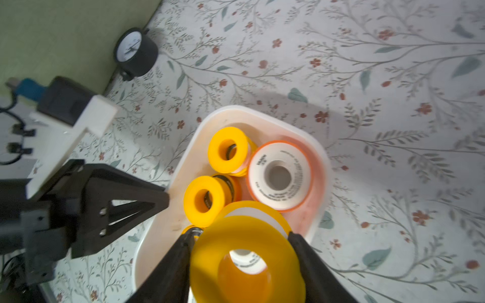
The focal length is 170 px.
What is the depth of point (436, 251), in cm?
16.8
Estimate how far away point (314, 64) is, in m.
0.255
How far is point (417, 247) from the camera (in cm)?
17.3
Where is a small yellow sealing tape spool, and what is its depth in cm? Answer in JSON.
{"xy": [213, 192], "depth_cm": 21.6}
